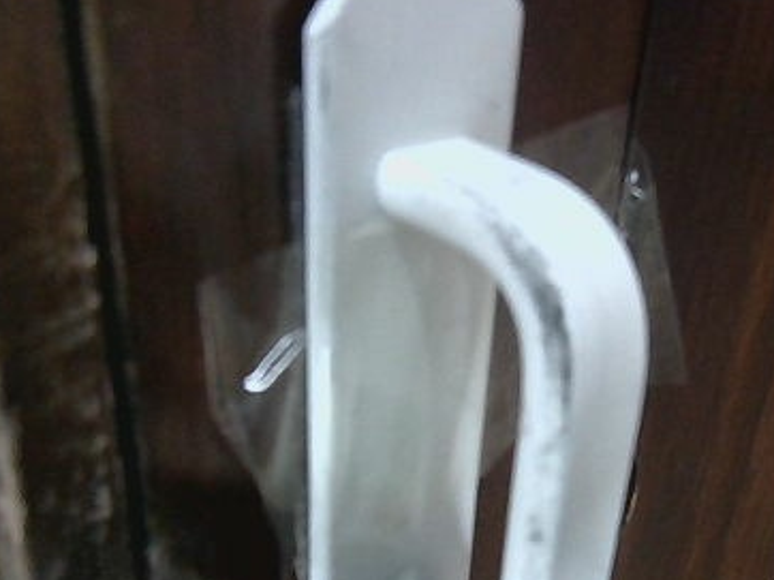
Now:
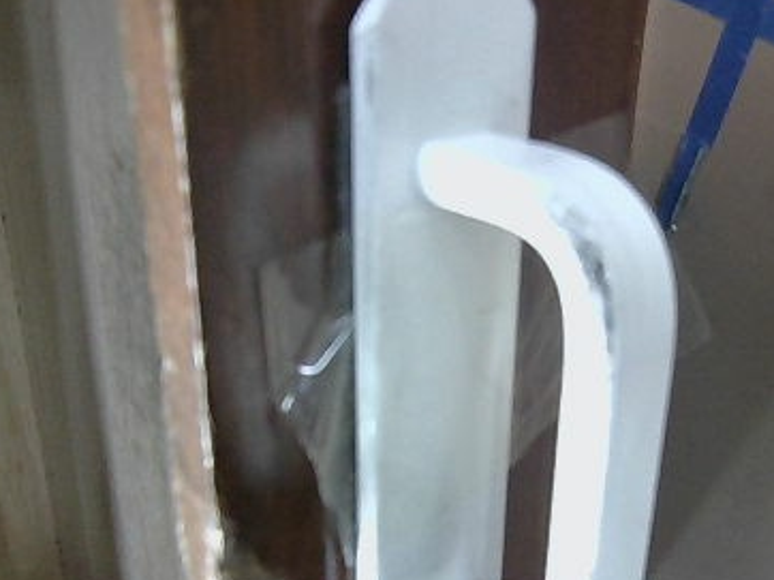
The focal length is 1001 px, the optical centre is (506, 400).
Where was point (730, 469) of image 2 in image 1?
out of view
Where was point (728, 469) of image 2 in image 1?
out of view
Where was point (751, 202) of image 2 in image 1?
out of view
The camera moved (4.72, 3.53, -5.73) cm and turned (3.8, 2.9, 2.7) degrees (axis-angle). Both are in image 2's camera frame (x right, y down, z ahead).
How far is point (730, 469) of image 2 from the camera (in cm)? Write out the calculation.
In image 1: out of view, so can't triangulate
Depth ≈ 30.6 cm
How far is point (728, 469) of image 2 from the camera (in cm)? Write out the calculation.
In image 1: out of view, so can't triangulate
Depth ≈ 30.6 cm
